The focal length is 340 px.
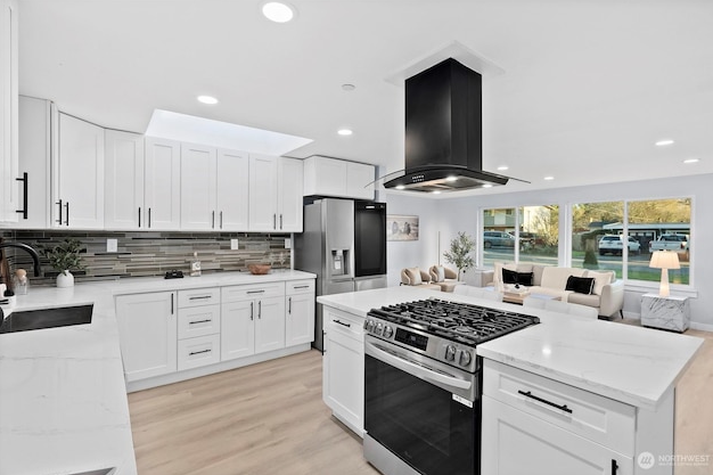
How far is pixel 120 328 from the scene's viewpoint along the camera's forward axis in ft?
9.46

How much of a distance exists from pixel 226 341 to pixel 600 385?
3.17 metres

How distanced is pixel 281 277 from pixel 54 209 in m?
2.03

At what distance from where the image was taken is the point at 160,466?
208 cm

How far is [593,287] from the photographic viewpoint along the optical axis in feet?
18.7

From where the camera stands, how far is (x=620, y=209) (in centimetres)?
608

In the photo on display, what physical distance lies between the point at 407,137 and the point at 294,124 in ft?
4.21

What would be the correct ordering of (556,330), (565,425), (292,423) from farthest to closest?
(292,423)
(556,330)
(565,425)

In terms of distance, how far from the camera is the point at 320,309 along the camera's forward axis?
400cm

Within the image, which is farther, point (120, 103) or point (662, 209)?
point (662, 209)

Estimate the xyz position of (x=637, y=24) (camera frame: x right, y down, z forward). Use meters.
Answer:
(1.28, -0.97, 1.56)

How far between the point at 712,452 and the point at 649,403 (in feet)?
6.80

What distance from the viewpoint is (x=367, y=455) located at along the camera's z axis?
2.11m

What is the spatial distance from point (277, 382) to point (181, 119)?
283cm

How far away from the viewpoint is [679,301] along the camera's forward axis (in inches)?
197

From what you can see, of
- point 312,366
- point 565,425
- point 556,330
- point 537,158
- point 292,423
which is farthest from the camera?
point 537,158

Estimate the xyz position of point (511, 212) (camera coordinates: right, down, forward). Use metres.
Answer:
(3.44, -0.55, 7.59)

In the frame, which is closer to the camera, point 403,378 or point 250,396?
point 403,378

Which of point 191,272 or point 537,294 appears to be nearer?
point 191,272

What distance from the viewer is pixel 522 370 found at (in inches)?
54.9

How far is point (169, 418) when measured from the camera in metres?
2.60

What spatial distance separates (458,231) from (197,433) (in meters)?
7.12

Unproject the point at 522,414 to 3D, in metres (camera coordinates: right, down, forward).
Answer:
(0.67, 0.72, 1.39)
